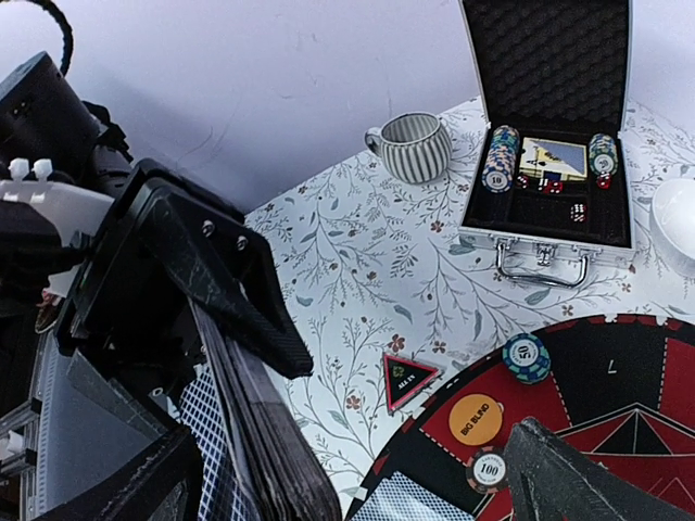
Input: So which is further, the spot at (442, 364) or the spot at (92, 204)?
Output: spot at (442, 364)
Input: Say the depth of the spot at (91, 124). Measure in m.
Output: 0.158
Input: Please report how much more distance separates the camera from the spot at (84, 454) than from the spot at (161, 485). Measure in m.
Output: 0.345
